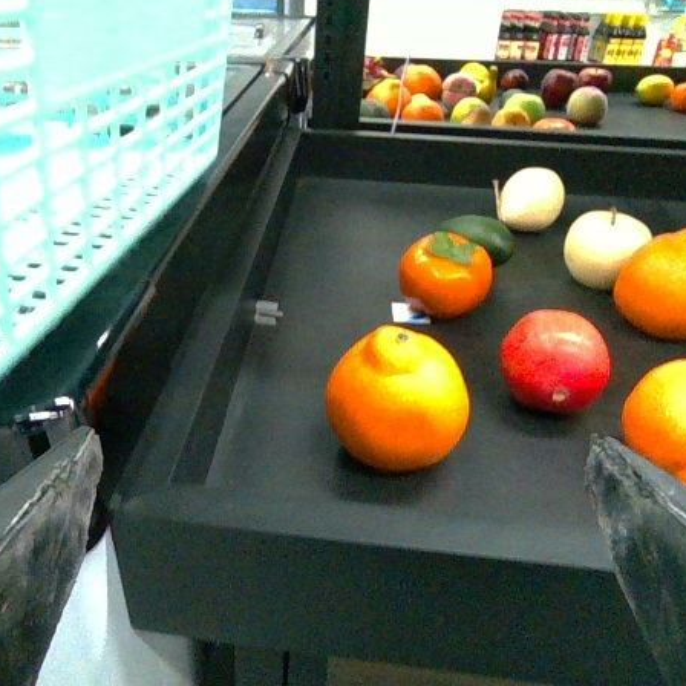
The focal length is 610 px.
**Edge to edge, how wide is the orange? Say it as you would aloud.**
ten centimetres

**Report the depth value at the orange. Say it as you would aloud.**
thirty-nine centimetres

